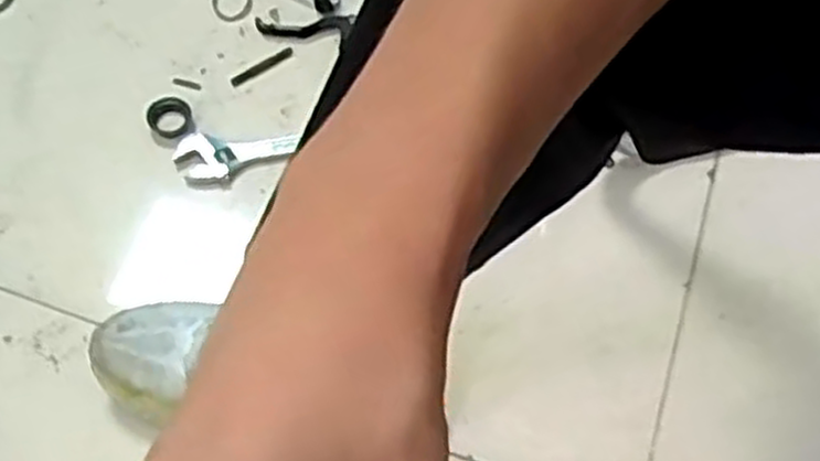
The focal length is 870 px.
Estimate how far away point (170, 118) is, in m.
0.833
